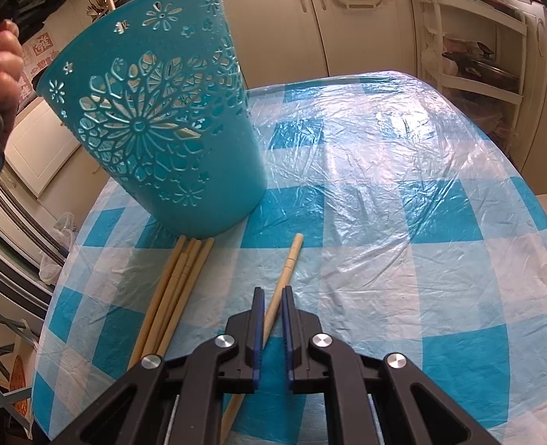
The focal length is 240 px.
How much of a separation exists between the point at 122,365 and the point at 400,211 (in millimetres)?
220

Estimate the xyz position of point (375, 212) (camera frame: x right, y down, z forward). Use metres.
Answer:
(0.067, -0.008, 0.148)

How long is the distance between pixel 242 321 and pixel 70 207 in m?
1.231

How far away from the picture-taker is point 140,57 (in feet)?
0.238

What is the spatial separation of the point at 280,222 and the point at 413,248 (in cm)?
8.9

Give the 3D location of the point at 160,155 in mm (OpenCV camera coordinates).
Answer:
(-60, -36, 114)

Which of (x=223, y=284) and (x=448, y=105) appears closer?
(x=223, y=284)

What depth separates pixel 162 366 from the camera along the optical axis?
6.2 cm

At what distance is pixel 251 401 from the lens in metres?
0.094

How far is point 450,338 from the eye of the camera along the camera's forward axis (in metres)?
0.084

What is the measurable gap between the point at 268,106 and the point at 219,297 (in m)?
0.254

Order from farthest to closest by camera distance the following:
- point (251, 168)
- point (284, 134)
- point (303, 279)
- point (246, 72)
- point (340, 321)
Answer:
point (246, 72) > point (284, 134) > point (251, 168) > point (303, 279) > point (340, 321)

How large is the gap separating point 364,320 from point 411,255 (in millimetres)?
48

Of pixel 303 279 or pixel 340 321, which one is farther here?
pixel 303 279

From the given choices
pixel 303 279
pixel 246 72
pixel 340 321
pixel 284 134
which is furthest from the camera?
pixel 246 72

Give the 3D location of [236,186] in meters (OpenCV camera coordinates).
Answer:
(-0.024, -0.024, 0.155)

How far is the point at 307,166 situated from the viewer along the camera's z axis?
194 mm

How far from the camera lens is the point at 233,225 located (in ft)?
0.567

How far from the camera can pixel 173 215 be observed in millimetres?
152

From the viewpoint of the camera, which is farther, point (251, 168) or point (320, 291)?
point (251, 168)

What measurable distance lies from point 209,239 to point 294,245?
6.3 cm

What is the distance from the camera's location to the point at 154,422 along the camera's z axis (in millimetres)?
43

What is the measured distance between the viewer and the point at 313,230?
0.152 meters
